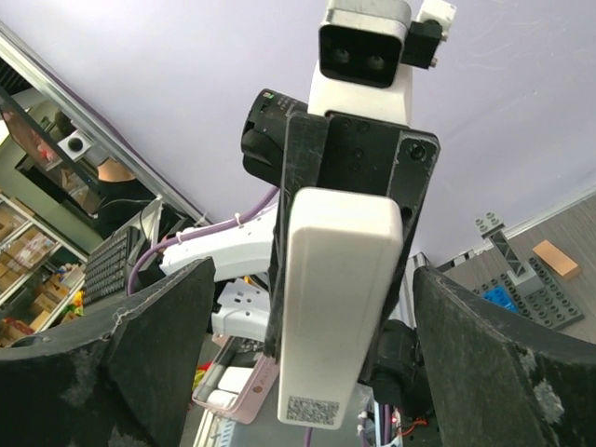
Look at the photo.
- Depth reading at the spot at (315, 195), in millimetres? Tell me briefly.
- The camera is 129 mm from the spot at (315, 195).
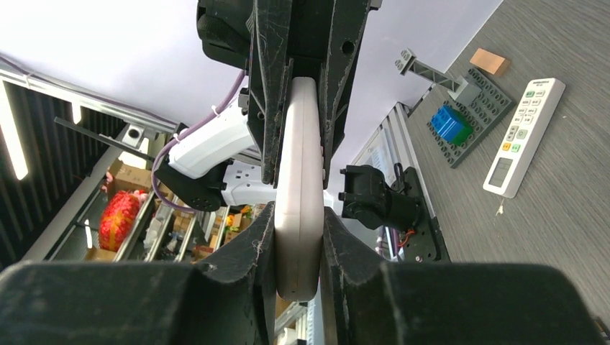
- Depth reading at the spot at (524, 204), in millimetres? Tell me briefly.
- The camera is 364 mm from the spot at (524, 204).
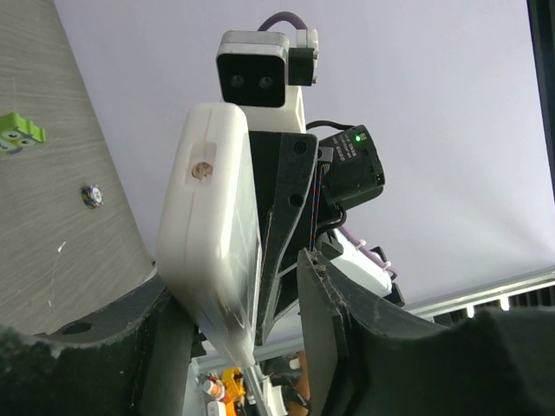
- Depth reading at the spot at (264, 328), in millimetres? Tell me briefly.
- The camera is 176 mm from the spot at (264, 328).
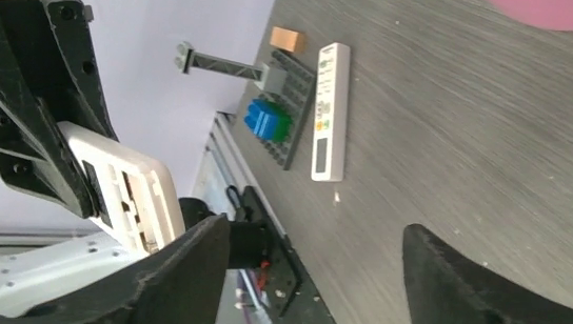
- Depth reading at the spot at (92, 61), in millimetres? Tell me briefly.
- The camera is 276 mm from the spot at (92, 61).
